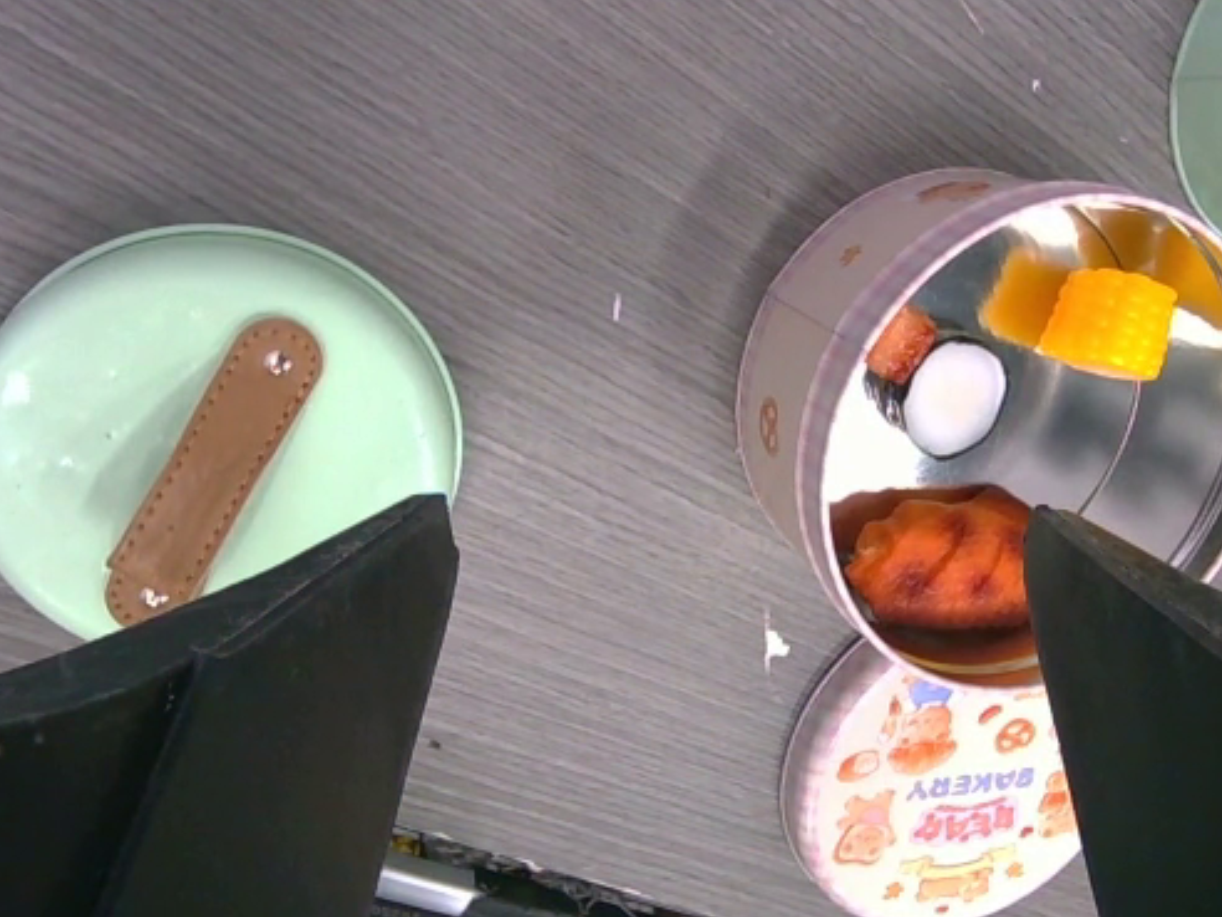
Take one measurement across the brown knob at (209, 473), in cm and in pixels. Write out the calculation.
Real span ≈ 1.8 cm
Endpoints: (173, 453), (248, 495)
Span in pixels = √((248 − 173)² + (495 − 453)²) = 86 px
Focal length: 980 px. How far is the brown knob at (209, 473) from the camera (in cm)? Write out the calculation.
Depth = focal length × real span / span in pixels = 980 × 1.8 / 86 = 20.5 cm
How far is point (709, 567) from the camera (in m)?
0.296
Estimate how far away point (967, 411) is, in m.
0.282
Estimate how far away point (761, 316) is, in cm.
27.3
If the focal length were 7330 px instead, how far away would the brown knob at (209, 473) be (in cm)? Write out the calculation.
Depth = focal length × real span / span in pixels = 7330 × 1.8 / 86 = 153.4 cm
